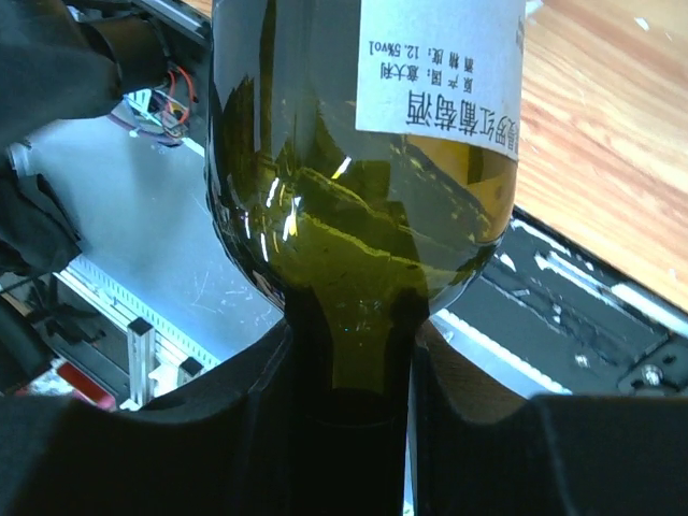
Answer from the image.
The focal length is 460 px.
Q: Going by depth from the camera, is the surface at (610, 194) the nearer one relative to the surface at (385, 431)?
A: No
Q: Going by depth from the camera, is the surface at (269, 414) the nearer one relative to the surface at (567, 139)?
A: Yes
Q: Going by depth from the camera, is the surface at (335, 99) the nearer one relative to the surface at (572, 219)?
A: Yes
